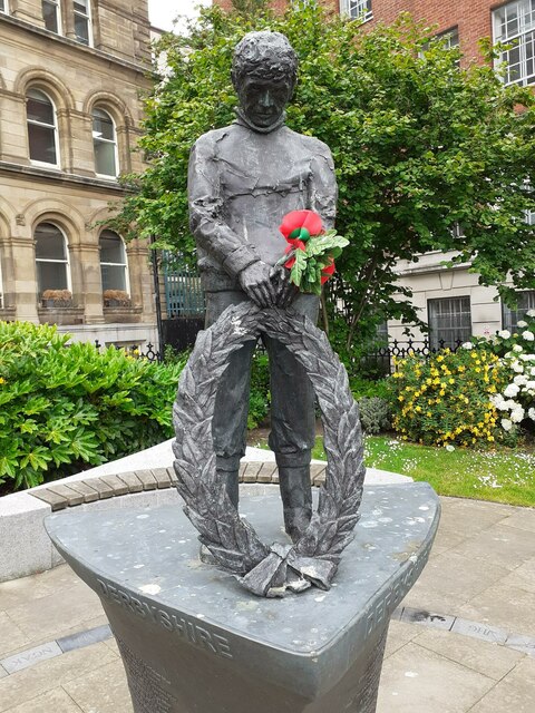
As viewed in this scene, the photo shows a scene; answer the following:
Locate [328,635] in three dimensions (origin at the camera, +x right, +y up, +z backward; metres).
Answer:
(0.19, -0.89, -1.87)

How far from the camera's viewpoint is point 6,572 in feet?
15.0

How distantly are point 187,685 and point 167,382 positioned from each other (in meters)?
5.03

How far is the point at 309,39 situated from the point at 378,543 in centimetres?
941

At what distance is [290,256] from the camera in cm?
259

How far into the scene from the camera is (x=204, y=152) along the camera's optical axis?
2.99 m

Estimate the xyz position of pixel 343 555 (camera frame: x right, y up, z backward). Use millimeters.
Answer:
(333, -867, -2559)

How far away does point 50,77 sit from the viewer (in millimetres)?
18219

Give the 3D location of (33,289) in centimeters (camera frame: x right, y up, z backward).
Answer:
(-707, 204, -1780)

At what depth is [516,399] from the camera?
895 centimetres

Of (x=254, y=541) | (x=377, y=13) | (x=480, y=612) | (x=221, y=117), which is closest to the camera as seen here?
(x=254, y=541)

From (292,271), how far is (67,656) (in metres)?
2.63

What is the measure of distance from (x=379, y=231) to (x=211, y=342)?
8819mm

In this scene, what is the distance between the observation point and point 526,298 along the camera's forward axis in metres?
17.2

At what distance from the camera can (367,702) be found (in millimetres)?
2473

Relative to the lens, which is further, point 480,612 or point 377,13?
point 377,13

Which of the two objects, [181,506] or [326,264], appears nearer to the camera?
[326,264]

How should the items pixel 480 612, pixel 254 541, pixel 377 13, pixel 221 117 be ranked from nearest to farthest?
pixel 254 541, pixel 480 612, pixel 221 117, pixel 377 13

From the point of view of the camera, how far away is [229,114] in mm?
9586

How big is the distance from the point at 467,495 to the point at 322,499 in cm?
446

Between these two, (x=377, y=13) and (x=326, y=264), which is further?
(x=377, y=13)

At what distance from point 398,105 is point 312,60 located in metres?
1.73

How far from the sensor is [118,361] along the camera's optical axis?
6.86 metres
